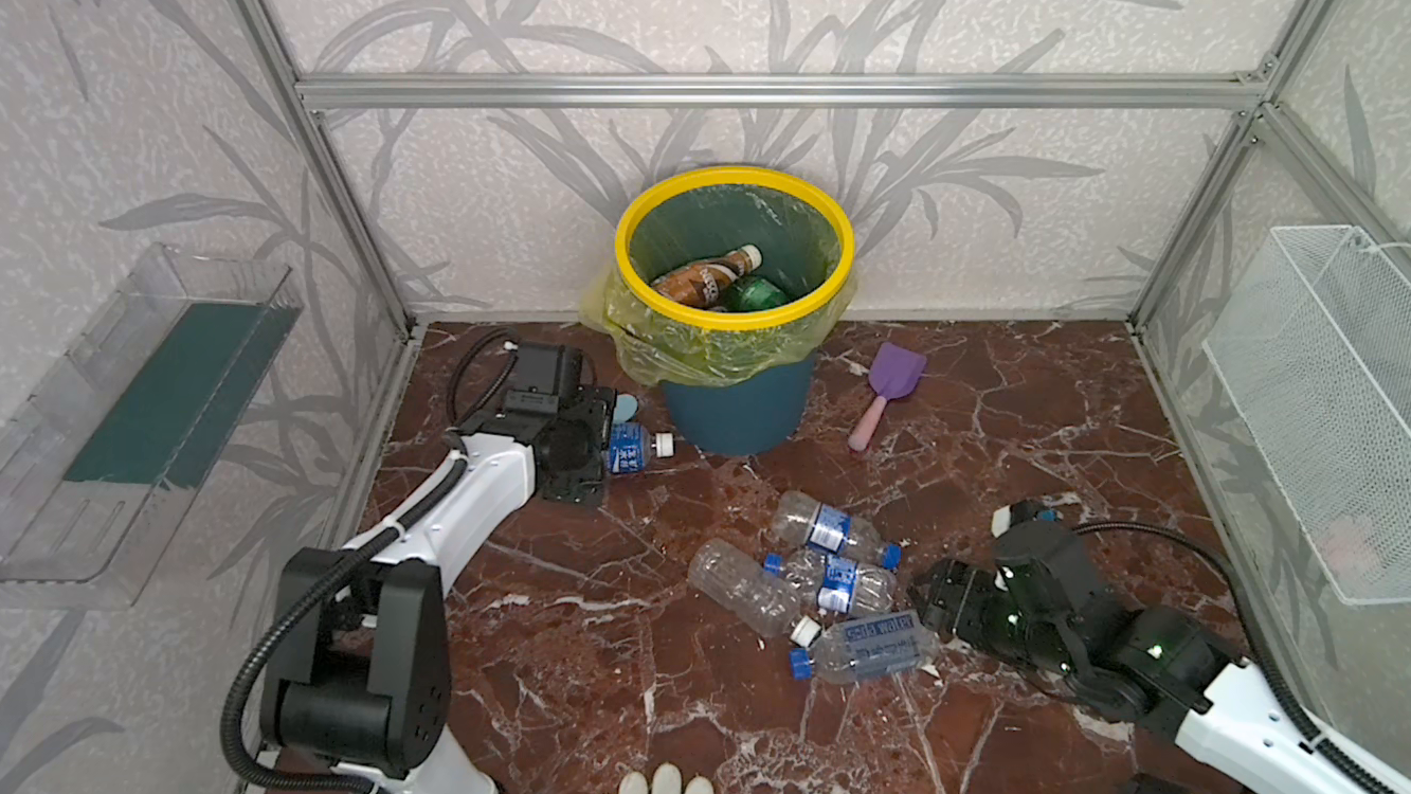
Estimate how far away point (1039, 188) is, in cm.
111.2
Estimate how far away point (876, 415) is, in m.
1.102
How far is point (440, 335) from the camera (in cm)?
122.8
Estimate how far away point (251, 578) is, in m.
0.912
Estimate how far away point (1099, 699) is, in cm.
55.8
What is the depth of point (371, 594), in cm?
49.8
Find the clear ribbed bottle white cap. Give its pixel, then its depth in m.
(769, 601), 0.877 m
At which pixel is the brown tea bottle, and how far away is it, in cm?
(692, 286), 97.8 cm
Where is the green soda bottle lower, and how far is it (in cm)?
(742, 295), 102.4 cm
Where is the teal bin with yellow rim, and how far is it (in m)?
(765, 418), 1.113 m
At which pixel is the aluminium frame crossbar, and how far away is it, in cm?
(321, 93), 96.0 cm
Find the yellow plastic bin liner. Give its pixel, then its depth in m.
(670, 356), 0.881 m
